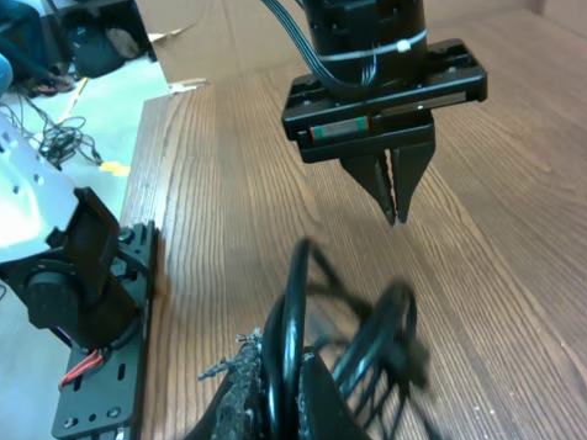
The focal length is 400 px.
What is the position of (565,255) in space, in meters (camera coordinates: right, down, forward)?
(0.268, 0.035, 0.392)

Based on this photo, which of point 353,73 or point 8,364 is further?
point 8,364

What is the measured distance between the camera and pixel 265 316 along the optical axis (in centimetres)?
40.1

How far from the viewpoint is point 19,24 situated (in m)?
3.02

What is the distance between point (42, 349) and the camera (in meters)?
1.43

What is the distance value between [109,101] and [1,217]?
3.01 m

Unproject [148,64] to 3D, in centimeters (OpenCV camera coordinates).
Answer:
(-119.8, -128.5, 328.6)

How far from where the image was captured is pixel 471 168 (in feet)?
1.65

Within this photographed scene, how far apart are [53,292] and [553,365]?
1.288 ft

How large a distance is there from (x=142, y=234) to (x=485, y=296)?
38.5 centimetres

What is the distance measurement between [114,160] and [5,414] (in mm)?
1412

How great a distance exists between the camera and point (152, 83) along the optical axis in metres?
2.98

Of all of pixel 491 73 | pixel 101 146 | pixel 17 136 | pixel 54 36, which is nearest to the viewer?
pixel 17 136

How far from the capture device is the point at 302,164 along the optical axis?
567 millimetres

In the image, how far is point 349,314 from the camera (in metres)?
0.39

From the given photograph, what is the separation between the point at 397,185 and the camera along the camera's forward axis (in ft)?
0.75

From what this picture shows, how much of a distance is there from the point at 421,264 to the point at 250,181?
0.849 feet

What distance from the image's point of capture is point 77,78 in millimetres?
3320

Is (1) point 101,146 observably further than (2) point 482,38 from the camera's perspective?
Yes

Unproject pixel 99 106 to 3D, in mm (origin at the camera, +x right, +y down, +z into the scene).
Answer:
(-1401, -818, 2863)

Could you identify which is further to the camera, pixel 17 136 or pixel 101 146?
pixel 101 146

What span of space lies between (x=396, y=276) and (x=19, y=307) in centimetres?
172.7

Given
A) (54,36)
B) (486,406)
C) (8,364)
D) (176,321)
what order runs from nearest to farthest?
(486,406) → (176,321) → (8,364) → (54,36)
